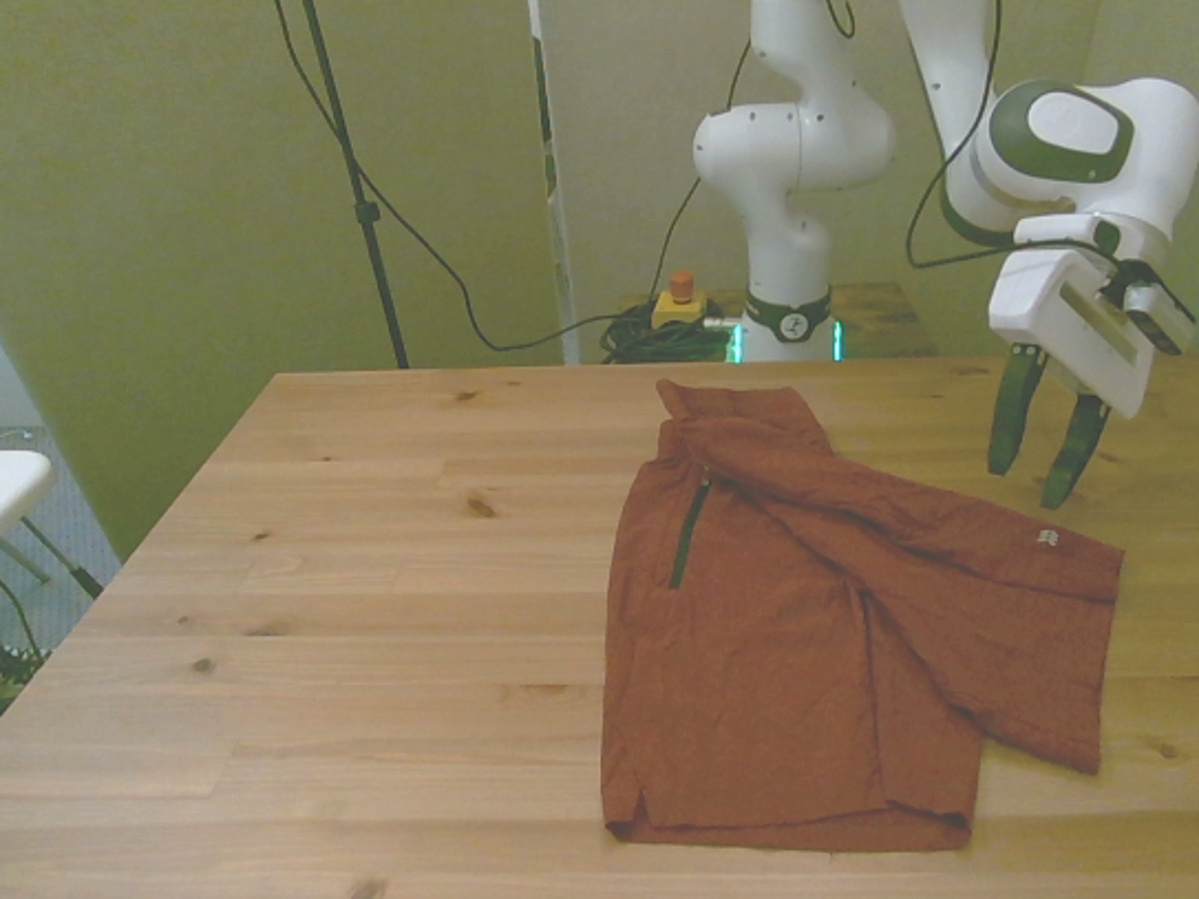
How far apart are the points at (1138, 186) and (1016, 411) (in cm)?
20.5
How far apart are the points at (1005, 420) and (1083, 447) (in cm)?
9.5
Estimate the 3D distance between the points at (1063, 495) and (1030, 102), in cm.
31.5
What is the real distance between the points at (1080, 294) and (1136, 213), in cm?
7.7
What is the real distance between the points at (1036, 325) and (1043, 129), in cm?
16.2
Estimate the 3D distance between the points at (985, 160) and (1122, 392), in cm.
22.4
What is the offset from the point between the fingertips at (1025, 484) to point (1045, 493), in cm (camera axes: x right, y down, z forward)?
2.9, 0.9, 2.8
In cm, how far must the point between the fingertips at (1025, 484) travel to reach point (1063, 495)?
4.2
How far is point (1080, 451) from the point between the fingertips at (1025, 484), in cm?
6.2
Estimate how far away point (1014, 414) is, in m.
0.655
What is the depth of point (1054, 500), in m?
0.706
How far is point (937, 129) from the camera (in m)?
0.824
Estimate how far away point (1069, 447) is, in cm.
71.3
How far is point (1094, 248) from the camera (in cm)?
64.0
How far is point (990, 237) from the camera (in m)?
0.794
